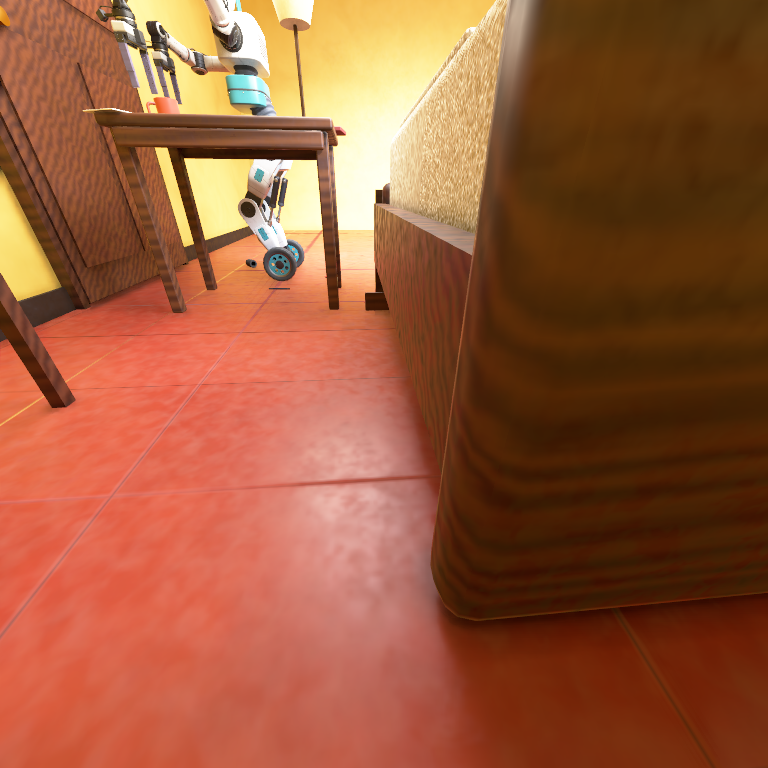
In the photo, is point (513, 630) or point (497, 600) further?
point (513, 630)

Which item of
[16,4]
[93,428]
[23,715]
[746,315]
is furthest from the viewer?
[16,4]

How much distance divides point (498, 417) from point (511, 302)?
0.299 feet

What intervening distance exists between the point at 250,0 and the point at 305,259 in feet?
11.62

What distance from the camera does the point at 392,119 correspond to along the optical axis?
432.7cm

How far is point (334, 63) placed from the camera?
3997 mm

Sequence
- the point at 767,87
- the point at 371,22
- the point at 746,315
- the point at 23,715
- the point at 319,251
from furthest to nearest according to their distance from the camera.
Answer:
the point at 371,22, the point at 319,251, the point at 23,715, the point at 746,315, the point at 767,87

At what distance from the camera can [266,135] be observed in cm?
121.0

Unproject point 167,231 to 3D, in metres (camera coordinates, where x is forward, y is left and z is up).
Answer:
(2.270, 1.543, 1.087)

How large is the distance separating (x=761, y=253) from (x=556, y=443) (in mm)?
164

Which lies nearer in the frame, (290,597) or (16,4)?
(290,597)

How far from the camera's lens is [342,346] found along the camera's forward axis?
1224 millimetres

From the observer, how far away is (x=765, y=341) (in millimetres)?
220

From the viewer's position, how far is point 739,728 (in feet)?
1.16

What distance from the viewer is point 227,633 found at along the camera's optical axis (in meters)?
0.43

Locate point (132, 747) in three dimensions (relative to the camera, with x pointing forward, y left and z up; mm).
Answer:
(339, 268, -387)

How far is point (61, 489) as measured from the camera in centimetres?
63.2

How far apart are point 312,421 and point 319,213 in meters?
4.88

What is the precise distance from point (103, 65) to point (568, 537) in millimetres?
2948

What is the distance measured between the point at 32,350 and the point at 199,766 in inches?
37.23

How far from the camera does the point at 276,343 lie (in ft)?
4.08

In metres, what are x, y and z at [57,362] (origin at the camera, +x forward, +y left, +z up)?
(1.097, 1.124, 0.074)

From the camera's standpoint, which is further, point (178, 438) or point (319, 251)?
point (319, 251)
